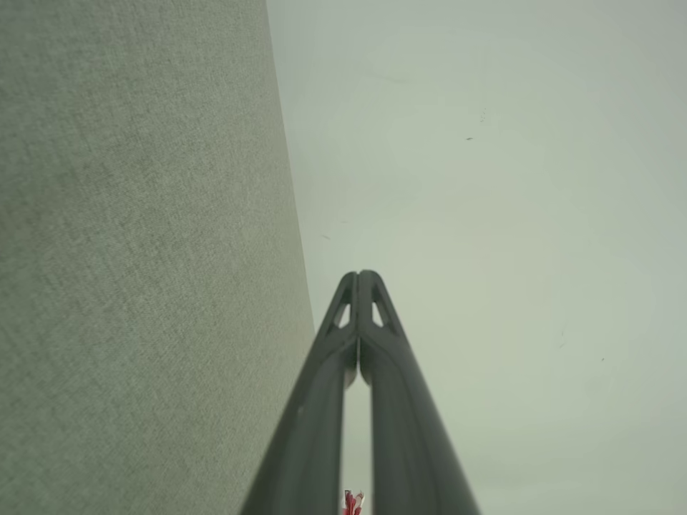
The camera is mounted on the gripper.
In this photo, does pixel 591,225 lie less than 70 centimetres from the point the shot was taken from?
yes
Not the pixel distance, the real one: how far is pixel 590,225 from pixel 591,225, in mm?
1 millimetre
